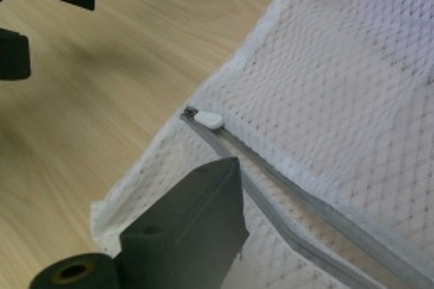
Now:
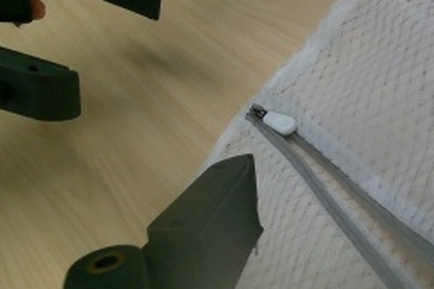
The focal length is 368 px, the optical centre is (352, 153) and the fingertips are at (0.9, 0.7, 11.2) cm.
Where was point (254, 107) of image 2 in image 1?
[188, 108]
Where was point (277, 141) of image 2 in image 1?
[206, 135]
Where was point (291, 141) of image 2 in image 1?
[219, 135]
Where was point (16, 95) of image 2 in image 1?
out of view
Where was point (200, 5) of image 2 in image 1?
[140, 23]
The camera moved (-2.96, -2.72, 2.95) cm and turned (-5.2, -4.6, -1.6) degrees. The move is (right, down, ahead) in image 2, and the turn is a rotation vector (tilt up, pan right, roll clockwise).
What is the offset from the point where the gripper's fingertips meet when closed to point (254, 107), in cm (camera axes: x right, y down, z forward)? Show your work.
In image 1: (188, 108)
Lens distortion: small
With the camera's turn undone = (188, 108) rotated by (5.2, 4.6, 1.6) degrees = (222, 71)
Shift in y = 71 − 107 = -36 px
Pixels from centre = 71 − 153 = -82 px
Depth = (focal length × move down − pixels from centre × move ahead) / shift = (368 × (-2.72) − (-82) × 2.95) / (-36) = (-1000.96 − (-241.9)) / (-36) = -759.06 / (-36) = 21.1 cm
Right of the camera = (x − centre x) × depth / focal length = (254 − 352) × 21.1 / 368 = -5.6 cm
Down from the camera = (y − centre y) × depth / focal length = (107 − 153) × 21.1 / 368 = -2.6 cm
From the fingertips = (right, down, depth) − fingertips = (-5.6, -2.6, 21.1) − (0.9, 0.7, 11.2) = (-6.5, -3.3, 9.9) cm
Would closing now pinch that exact spot? no
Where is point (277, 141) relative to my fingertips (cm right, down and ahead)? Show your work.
In image 1: (206, 135)
Lens distortion: small
With the camera's turn undone = (206, 135) rotated by (5.2, 4.6, 1.6) degrees = (239, 99)
Shift in y = 99 − 141 = -42 px
Pixels from centre = 99 − 153 = -54 px
Depth = (focal length × move down − pixels from centre × move ahead) / shift = (368 × (-2.72) − (-54) × 2.95) / (-42) = (-1000.96 − (-159.3)) / (-42) = -841.66 / (-42) = 20.0 cm
Right of the camera = (x − centre x) × depth / focal length = (277 − 352) × 20.0 / 368 = -4.1 cm
Down from the camera = (y − centre y) × depth / focal length = (141 − 153) × 20.0 / 368 = -0.7 cm
From the fingertips = (right, down, depth) − fingertips = (-4.1, -0.7, 20.0) − (0.9, 0.7, 11.2) = (-5.0, -1.4, 8.8) cm
Would closing now pinch that exact spot? no
